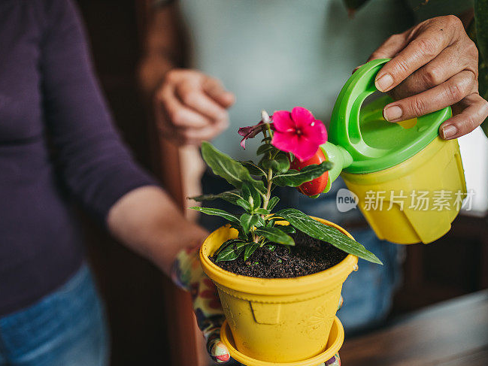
**Between the floral patterned gardening glove located at (216, 317) and the potted plant located at (278, 247), what's closest to the camera?**
potted plant

**The yellow flower pot: how wide in cm?**
12.3

**Give the depth of the yellow pot saucer relative to the camera. (Unit: cm)**
46.9

